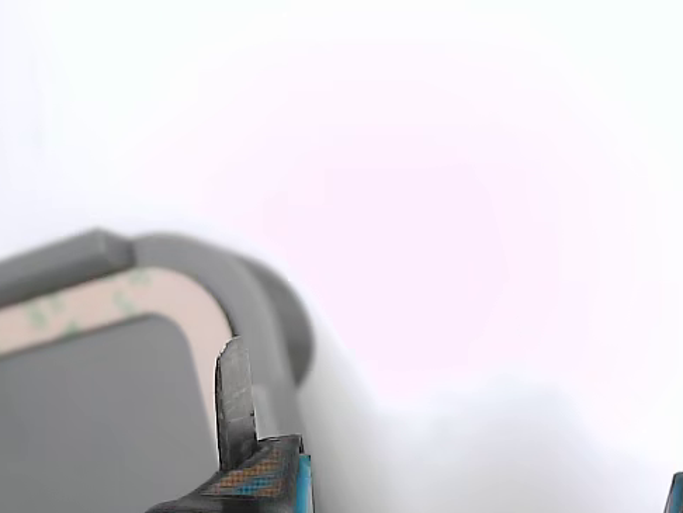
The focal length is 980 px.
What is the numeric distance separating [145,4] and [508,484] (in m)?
0.192

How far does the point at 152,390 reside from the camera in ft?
0.792

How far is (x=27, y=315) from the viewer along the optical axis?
0.817ft

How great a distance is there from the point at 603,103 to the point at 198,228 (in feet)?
0.424

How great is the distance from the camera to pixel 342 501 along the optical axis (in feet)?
0.937

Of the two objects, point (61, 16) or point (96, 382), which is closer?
point (96, 382)

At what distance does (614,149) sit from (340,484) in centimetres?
13.0

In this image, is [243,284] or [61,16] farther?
[61,16]

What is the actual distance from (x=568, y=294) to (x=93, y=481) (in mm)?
146

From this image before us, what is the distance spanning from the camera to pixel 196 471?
0.238 m

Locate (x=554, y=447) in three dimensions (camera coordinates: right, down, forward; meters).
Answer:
(0.062, 0.056, 0.276)

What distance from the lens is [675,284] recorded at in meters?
0.274

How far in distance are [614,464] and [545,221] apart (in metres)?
0.075

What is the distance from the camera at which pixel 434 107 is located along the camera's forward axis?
0.946ft

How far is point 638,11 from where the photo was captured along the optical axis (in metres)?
0.279

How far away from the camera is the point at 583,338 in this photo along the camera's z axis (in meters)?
0.277

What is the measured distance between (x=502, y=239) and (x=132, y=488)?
0.420 feet

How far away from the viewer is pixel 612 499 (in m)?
0.272

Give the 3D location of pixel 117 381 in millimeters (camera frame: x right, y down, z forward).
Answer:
(-58, 32, 243)

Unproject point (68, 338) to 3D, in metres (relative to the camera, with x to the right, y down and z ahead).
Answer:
(-0.073, 0.021, 0.246)
